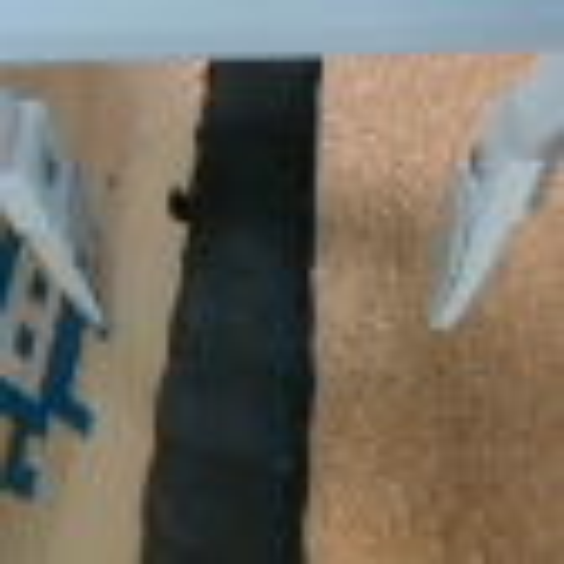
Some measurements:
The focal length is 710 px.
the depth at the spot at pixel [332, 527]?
~27.1 cm.

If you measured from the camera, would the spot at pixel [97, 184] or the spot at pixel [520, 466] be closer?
The spot at pixel [97, 184].

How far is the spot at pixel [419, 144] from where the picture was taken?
~35.2 cm.

